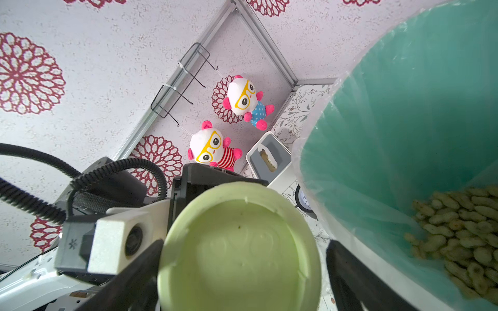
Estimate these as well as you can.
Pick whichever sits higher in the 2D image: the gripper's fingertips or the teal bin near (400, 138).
The teal bin near (400, 138).

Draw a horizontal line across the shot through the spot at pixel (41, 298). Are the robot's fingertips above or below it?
Above.

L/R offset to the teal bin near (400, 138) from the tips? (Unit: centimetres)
Right by 20.0 centimetres.

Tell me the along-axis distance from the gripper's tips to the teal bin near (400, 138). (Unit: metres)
0.151 metres.

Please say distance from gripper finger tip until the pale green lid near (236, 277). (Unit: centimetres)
1.4 centimetres.

